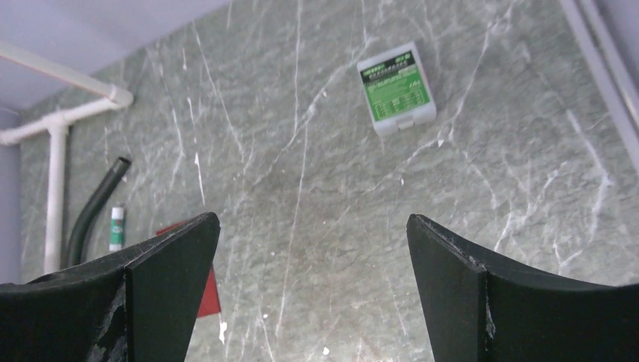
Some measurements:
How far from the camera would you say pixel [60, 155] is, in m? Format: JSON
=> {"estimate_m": 0.695}
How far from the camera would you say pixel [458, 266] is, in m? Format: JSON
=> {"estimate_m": 0.092}
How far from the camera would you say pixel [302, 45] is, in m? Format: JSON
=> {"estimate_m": 0.552}
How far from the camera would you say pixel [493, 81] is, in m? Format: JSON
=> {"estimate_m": 0.443}
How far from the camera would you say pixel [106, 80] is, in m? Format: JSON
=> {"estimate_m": 0.710}
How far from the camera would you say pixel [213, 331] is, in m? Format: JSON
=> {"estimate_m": 0.530}
